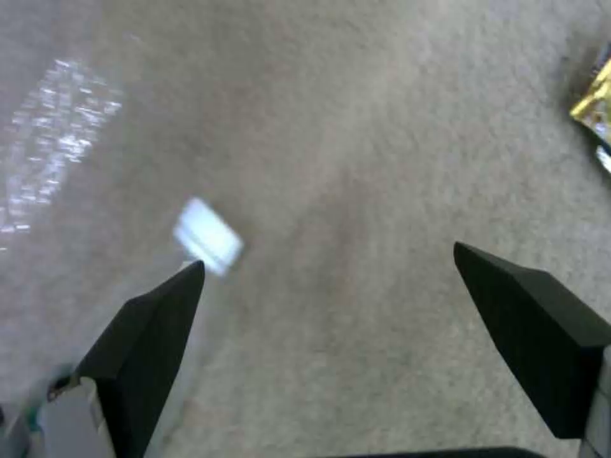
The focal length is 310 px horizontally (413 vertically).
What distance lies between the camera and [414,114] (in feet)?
0.656

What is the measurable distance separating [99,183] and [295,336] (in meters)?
0.134

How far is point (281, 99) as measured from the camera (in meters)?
0.194

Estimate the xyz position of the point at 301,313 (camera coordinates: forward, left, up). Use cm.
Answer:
(18.9, 0.2, -3.9)

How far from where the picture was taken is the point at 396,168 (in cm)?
19.8

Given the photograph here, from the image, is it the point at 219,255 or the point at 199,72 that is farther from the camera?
the point at 199,72

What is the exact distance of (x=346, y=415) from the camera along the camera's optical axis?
0.188m

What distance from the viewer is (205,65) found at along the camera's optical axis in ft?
0.627

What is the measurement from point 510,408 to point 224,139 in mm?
218

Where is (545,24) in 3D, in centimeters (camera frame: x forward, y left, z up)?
(21.0, -16.2, 10.3)

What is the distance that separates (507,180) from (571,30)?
92 millimetres

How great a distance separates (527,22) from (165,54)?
237 mm

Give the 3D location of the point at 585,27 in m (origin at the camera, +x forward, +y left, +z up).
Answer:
(0.212, -0.190, 0.102)

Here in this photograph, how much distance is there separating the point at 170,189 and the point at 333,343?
120mm

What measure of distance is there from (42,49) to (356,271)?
8.35 inches

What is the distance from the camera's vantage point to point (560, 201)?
0.205 metres

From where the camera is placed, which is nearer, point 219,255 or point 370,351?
point 219,255

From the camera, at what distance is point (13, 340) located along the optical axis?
176mm

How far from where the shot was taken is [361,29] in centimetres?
20.0

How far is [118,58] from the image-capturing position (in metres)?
0.187
